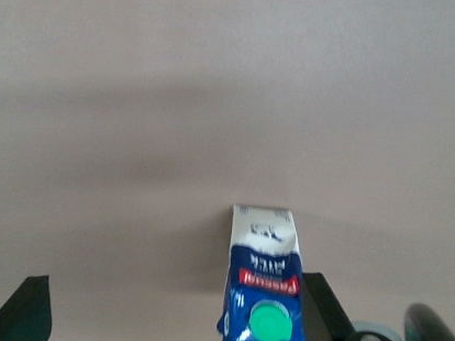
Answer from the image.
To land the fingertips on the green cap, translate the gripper 7.1 centimetres to the right, 13.2 centimetres down and 18.8 centimetres forward.
